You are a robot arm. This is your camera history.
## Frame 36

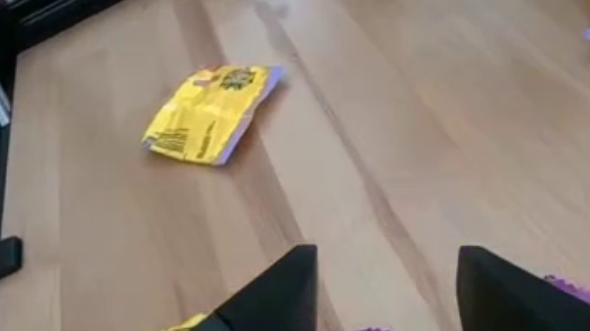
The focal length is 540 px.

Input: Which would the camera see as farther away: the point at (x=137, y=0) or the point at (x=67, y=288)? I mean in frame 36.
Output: The point at (x=137, y=0), I'd say.
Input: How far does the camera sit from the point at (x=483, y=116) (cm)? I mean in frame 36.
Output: Roughly 28.7 centimetres.
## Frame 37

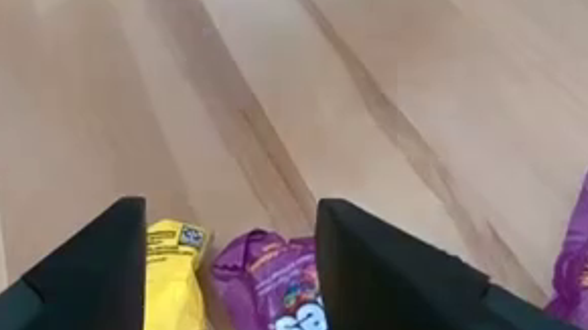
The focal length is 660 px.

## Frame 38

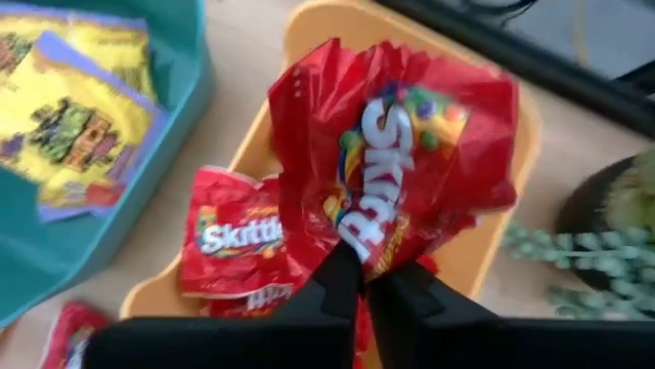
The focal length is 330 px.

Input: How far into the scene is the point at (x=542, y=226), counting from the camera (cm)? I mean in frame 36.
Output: The camera is 23.5 centimetres from the point at (x=542, y=226).
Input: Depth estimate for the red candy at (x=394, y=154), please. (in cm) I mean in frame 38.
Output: Approximately 7.8 centimetres.
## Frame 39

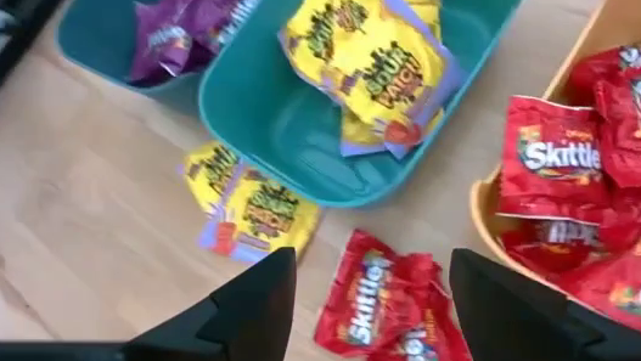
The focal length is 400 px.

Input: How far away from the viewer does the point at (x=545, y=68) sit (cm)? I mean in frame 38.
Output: It's about 24.1 centimetres away.
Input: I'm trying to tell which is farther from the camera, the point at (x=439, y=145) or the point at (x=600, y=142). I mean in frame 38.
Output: The point at (x=600, y=142) is farther.
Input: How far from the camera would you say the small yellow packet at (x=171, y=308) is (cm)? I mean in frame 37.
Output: 22.7 centimetres, roughly.
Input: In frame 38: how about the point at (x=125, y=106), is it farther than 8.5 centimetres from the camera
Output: Yes.
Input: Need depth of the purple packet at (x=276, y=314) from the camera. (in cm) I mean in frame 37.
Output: Roughly 23.5 centimetres.
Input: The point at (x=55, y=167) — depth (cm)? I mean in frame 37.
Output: 31.9 centimetres from the camera.
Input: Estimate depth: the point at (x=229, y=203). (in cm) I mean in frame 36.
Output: It's 31.6 centimetres away.
